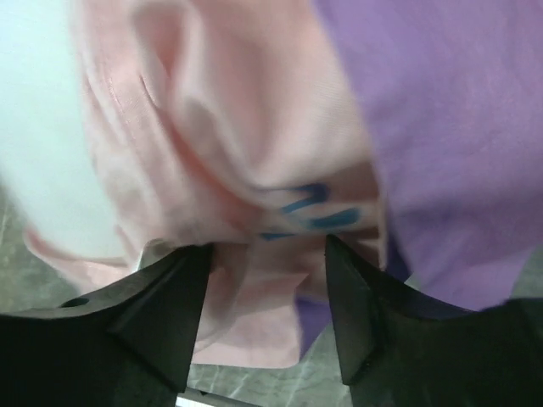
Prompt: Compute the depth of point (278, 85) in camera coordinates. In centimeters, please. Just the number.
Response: 11.8

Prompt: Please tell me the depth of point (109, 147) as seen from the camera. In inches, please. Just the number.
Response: 4.9

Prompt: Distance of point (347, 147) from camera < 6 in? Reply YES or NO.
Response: YES

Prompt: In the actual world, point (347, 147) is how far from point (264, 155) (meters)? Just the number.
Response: 0.030

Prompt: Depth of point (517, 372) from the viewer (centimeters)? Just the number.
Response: 3.4

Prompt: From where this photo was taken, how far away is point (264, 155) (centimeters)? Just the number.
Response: 12.1

